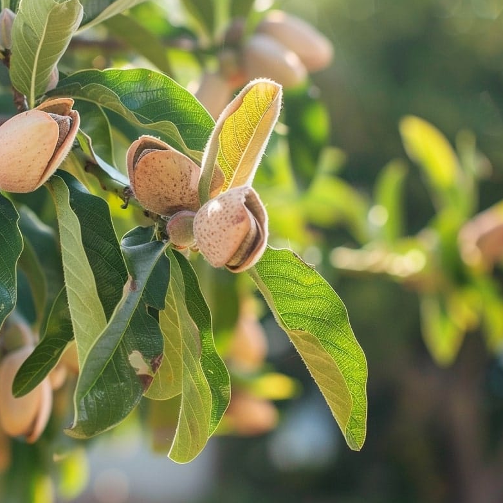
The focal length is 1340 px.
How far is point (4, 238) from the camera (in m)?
0.430
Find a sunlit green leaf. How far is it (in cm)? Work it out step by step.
Location: (121, 346)
Endpoints: (96, 433), (152, 229)
Size in the image = sqrt((152 - 96)^2 + (433 - 229)^2) = 212 px
Physical size: about 6.3 cm
Distance = focal length * physical size / size in the image = 1340 * 6.3 / 212 = 39.8 cm
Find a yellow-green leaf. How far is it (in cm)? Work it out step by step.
Location: (241, 135)
Endpoints: (203, 202), (271, 81)
Size in the image = sqrt((271 - 203)^2 + (202 - 81)^2) = 139 px
Physical size: about 4.2 cm
Distance = focal length * physical size / size in the image = 1340 * 4.2 / 139 = 40.5 cm
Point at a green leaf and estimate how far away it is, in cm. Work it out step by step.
Location: (190, 379)
Endpoints: (173, 254), (193, 458)
Size in the image = sqrt((193 - 173)^2 + (458 - 254)^2) = 205 px
Physical size: about 6.4 cm
Distance = focal length * physical size / size in the image = 1340 * 6.4 / 205 = 41.8 cm
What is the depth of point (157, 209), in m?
0.424
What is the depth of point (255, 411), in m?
0.851
